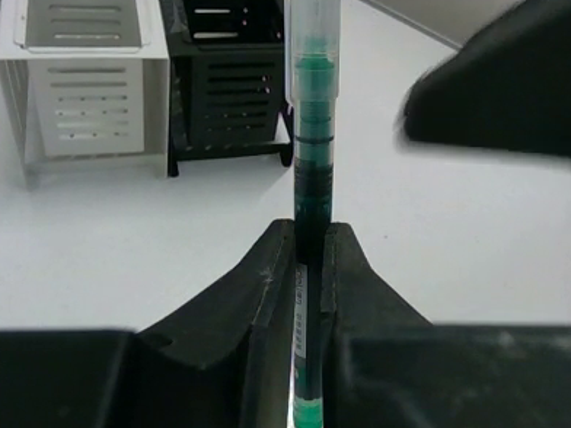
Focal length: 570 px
[request] Pixel x=449, y=392 and pixel x=128, y=130: which one is nearer to the camera?
[reply] Pixel x=449, y=392.
[request] Range to pixel x=96, y=2, in metres?
[reply] 0.435 m.
[request] Estimate depth: pixel x=193, y=57. Measure in metres.
[reply] 0.399 m.
[request] What's the straight distance from pixel x=479, y=19 over to pixel x=312, y=41, in metres?
[reply] 0.686 m.
[request] Pixel x=479, y=19: more than 0.4 m from the lens or not? Yes or no?
[reply] Yes.
[request] Pixel x=312, y=41 and pixel x=209, y=290: which is further from the camera?
[reply] Pixel x=312, y=41.
